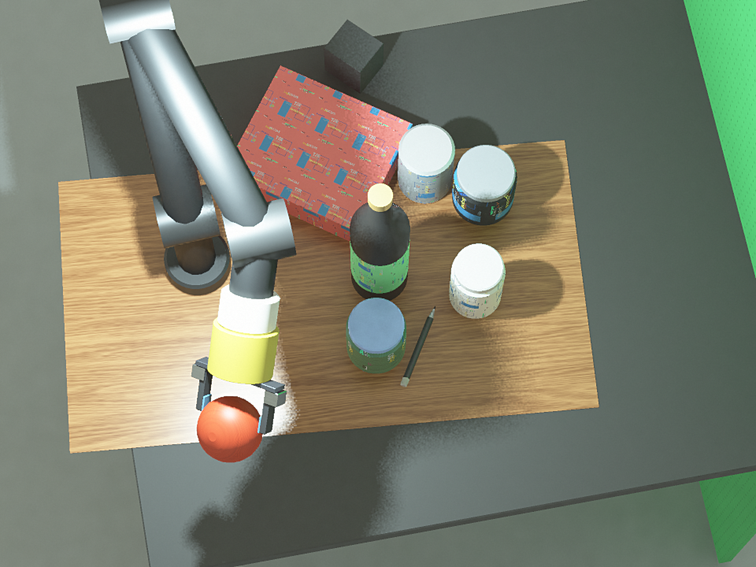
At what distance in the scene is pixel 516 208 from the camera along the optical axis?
9.012 ft

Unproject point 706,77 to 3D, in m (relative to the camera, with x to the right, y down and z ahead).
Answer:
(0.454, -0.284, 2.793)

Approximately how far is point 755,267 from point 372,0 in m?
1.140

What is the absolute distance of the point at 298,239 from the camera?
273.1 cm

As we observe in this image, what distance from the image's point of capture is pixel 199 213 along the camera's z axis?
2507 millimetres

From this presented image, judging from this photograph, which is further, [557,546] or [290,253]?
[557,546]

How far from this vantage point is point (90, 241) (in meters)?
2.730

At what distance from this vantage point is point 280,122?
272.8 centimetres

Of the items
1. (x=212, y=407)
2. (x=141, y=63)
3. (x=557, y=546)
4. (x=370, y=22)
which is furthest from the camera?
(x=370, y=22)

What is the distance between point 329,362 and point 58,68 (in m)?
1.122

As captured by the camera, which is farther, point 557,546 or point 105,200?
point 557,546

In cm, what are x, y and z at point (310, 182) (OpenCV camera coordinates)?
(-9.0, -13.5, 270.1)

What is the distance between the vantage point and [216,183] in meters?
2.247

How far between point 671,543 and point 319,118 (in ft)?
3.356

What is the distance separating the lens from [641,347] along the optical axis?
8.811 feet

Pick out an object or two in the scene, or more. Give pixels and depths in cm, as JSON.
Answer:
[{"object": "box", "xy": [353, 56], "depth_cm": 273.9}]

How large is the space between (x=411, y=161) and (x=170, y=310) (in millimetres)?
379

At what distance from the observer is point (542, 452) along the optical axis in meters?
2.640
